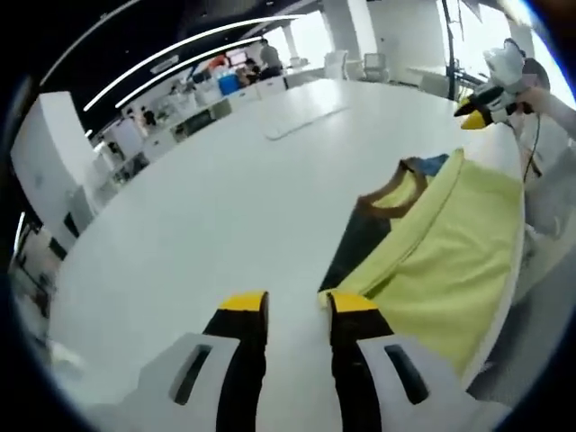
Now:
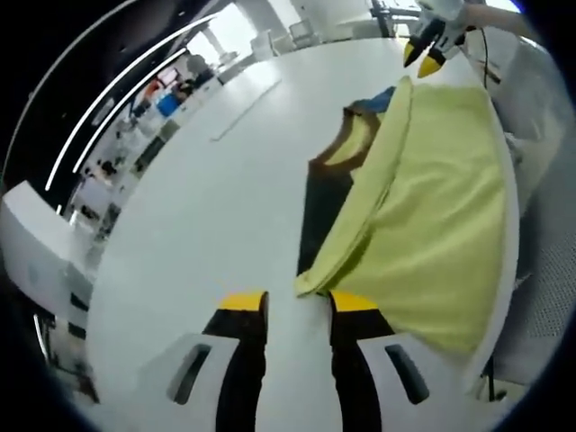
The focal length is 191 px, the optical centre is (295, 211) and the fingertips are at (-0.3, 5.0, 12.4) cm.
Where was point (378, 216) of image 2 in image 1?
[402, 264]
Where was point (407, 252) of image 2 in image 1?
[415, 300]
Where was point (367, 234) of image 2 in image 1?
[390, 276]
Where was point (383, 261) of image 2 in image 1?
[396, 301]
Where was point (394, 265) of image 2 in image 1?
[403, 307]
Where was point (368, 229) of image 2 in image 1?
[392, 272]
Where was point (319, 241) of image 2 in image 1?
[348, 268]
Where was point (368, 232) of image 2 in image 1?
[391, 274]
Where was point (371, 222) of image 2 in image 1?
[396, 267]
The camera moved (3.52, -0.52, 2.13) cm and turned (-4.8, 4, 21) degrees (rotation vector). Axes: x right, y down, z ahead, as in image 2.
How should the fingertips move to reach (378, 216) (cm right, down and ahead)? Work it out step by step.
In image 1: (402, 264)
Lens distortion: too large to triangulate
Depth by eye ≈ 16.0 cm
Right of the camera ≈ 7.4 cm
Down from the camera ≈ 0.4 cm
From the fingertips = (right, down, depth) - fingertips = (7.4, 0.4, 16.0) - (-0.3, 5.0, 12.4) = (7.7, -4.6, 3.6) cm
Would the fingertips close on that exact spot? no
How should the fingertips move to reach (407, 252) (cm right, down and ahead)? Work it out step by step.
In image 1: (415, 300)
Lens distortion: too large to triangulate
Depth by eye ≈ 13.6 cm
Right of the camera ≈ 9.2 cm
Down from the camera ≈ 3.3 cm
From the fingertips = (right, down, depth) - fingertips = (9.2, 3.3, 13.6) - (-0.3, 5.0, 12.4) = (9.5, -1.7, 1.2) cm
Would the fingertips close on that exact spot? no
